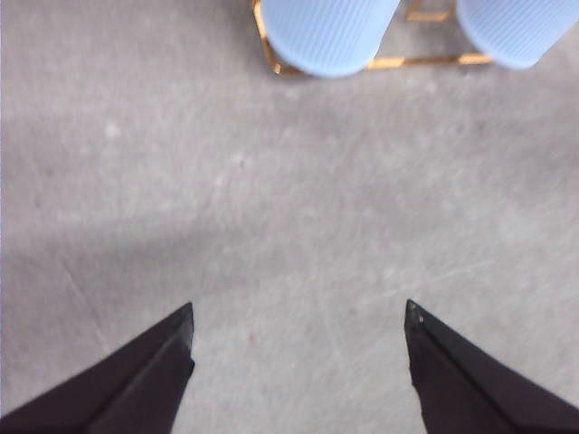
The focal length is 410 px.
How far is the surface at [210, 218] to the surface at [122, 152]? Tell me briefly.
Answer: The distance from the surface at [210, 218] to the surface at [122, 152] is 66 millimetres.
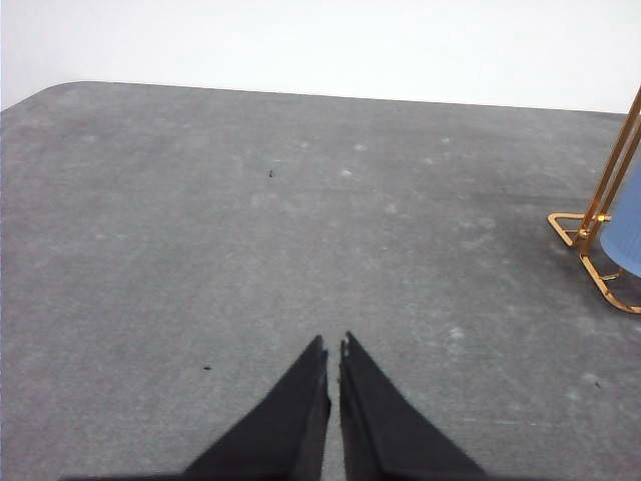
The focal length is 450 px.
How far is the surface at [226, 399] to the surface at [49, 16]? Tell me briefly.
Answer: The distance from the surface at [226, 399] to the surface at [49, 16] is 654 millimetres.
